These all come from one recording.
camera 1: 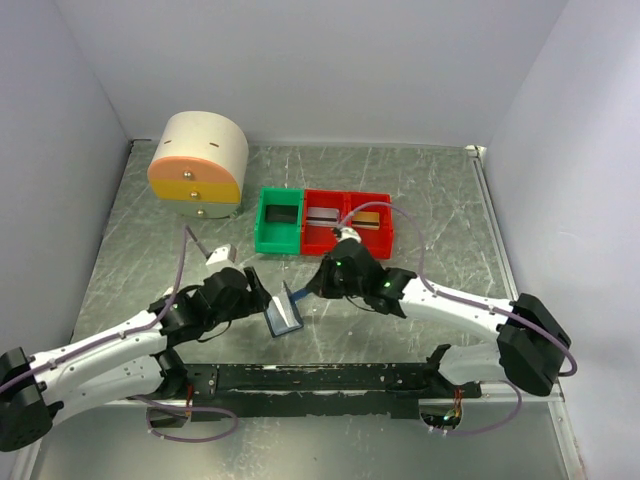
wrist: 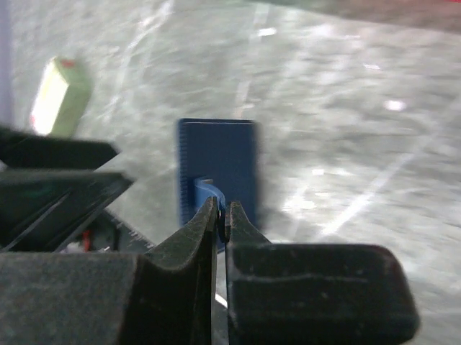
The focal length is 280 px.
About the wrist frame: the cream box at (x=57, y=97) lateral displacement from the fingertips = 22.7 cm to the left
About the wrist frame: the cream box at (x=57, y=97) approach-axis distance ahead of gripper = 22.0 cm
